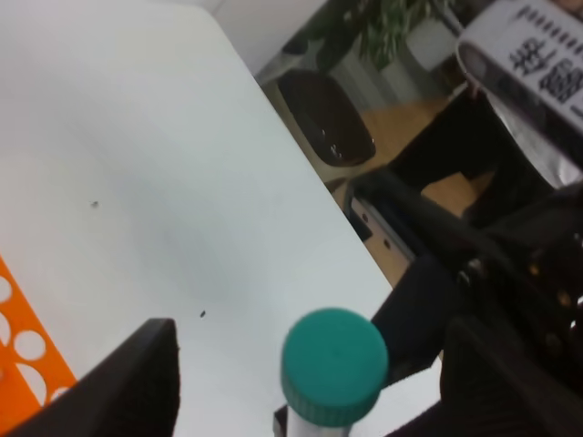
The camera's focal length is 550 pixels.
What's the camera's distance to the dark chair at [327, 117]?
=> 141.6 centimeters.
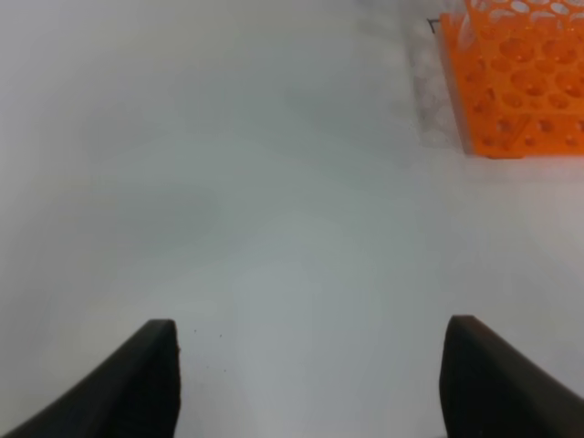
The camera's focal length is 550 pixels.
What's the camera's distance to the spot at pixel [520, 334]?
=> 36.5 centimeters.
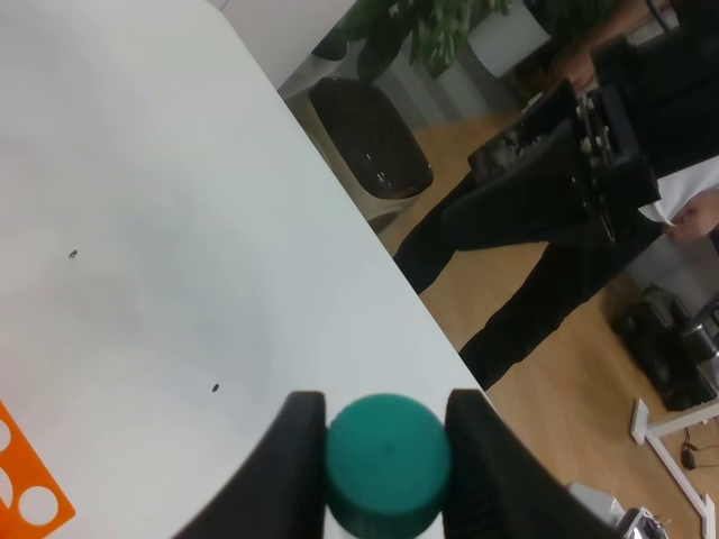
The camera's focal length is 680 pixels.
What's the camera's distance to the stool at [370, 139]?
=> 140.3 centimeters.
